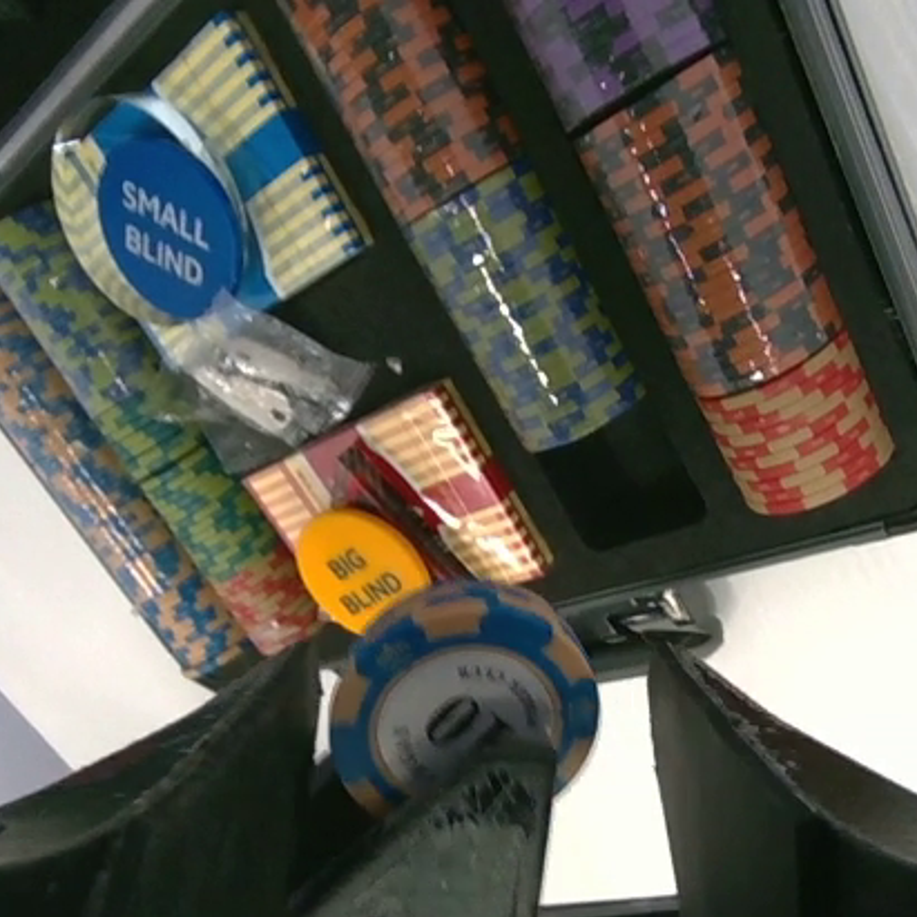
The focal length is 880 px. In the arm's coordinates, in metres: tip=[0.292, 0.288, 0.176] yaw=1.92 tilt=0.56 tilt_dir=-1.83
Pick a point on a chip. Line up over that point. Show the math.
Chip: pixel (471, 663)
Going straight down, the gripper lands at: (486, 661)
Error right in the picture ≈ 0.007 m
Error up in the picture ≈ 0.017 m
Picture right, in the arm's axes = (cos(yaw), sin(yaw)) = (cos(1.92), sin(1.92)) = (-0.342, 0.940)
Picture up, in the arm's axes = (-sin(yaw), cos(yaw)) = (-0.940, -0.342)
Move = error right × picture right + error up × picture up = 0.007 × (-0.342, 0.940) + 0.017 × (-0.940, -0.342) = (-0.018, 0.001) m
Goal = tip + move = (0.292, 0.288) + (-0.018, 0.001) = (0.274, 0.289) m
Length of the move = √((-0.018)² + 0.001²) = 0.018 m
Lined up before moving (within 0.02 m)? 0.018 < 0.02, so yes
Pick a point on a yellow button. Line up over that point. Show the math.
Yellow button: pixel (358, 563)
Going straight down, the gripper lands at: (486, 661)
Error right in the picture ≈ -0.090 m
Error up in the picture ≈ -0.057 m (measured in the arm's xy plane; from this camera angle, the point appears above the landing spot)
Picture right, in the arm's axes = (cos(yaw), sin(yaw)) = (cos(1.92), sin(1.92)) = (-0.342, 0.940)
Picture up, in the arm's axes = (-sin(yaw), cos(yaw)) = (-0.940, -0.342)
Move = error right × picture right + error up × picture up = -0.090 × (-0.342, 0.940) + (-0.057) × (-0.940, -0.342) = (0.084, -0.065) m
Goal = tip + move = (0.292, 0.288) + (0.084, -0.065) = (0.376, 0.223) m
Length of the move = √(0.084² + (-0.065)²) = 0.106 m
Lined up before moving (within 0.02 m)? 0.106 ≥ 0.02, so no
